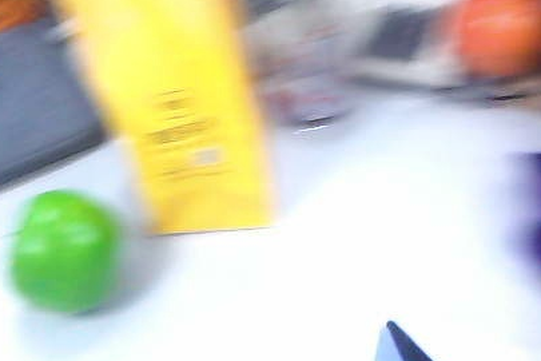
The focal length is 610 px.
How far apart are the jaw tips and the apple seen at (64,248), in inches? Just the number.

11.8

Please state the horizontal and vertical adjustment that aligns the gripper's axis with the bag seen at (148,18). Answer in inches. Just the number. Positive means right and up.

(-1.1, -2.6)

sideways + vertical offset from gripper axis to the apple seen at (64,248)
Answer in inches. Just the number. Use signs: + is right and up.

(-3.2, -7.8)

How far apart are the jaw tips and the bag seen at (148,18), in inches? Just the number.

10.9

